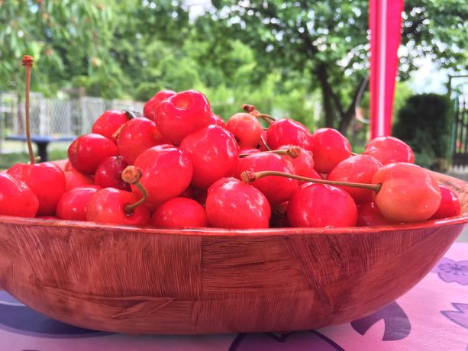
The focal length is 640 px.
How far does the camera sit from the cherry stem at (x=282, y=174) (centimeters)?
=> About 19.8 cm.
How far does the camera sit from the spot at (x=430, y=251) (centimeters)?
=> About 19.5 cm.
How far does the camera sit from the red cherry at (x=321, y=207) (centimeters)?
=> About 19.8 cm.
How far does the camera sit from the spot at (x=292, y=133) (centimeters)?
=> About 21.9 cm.
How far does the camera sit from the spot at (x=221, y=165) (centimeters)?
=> About 20.4 cm.
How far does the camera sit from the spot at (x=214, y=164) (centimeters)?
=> About 20.3 cm.
